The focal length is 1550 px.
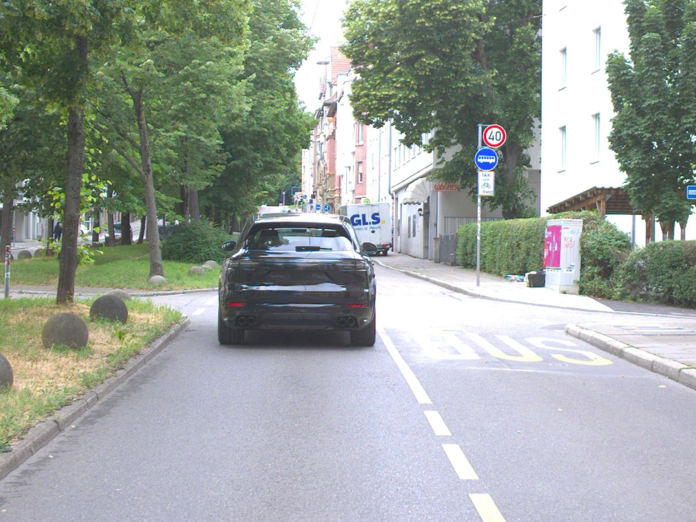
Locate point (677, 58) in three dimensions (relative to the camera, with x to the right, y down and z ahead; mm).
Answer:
(7744, -4729, 36328)

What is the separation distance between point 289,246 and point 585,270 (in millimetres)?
20195

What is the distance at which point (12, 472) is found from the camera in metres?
9.26

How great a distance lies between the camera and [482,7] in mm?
57730

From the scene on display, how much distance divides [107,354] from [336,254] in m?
3.41

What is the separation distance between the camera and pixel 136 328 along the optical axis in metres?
19.2

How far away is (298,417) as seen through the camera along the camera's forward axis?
40.6 ft

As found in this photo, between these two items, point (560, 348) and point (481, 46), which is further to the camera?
point (481, 46)

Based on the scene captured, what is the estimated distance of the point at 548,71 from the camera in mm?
64361

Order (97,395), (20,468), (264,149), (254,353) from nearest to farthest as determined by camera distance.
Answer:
(20,468), (97,395), (254,353), (264,149)

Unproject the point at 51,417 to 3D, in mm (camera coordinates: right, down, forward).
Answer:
(-2172, 1138, 11379)

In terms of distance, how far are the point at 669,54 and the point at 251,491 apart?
28785 mm

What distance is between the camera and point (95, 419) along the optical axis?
12.1 meters

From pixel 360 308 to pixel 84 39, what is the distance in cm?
473

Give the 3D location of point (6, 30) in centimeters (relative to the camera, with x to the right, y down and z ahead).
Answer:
(-440, -295, 1996)

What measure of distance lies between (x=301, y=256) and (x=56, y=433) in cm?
767

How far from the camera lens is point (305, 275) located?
1824 centimetres

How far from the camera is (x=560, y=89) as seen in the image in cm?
5708

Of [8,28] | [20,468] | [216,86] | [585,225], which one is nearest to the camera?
[20,468]

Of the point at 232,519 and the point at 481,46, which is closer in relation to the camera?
the point at 232,519

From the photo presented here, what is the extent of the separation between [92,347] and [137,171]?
3070 centimetres

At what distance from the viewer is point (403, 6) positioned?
56.5 meters

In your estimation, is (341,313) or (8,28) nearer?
(341,313)
